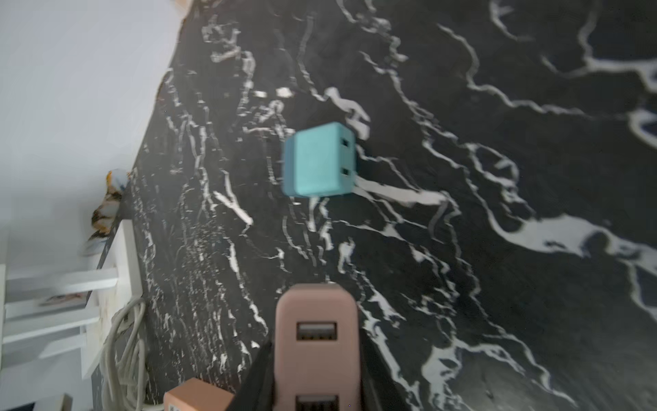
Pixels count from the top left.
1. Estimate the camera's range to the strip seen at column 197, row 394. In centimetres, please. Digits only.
24.2
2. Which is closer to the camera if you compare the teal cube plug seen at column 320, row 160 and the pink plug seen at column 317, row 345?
pink plug
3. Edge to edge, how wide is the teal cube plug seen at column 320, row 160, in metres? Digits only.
0.052
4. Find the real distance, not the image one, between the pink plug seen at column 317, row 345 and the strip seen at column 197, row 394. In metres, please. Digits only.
0.256
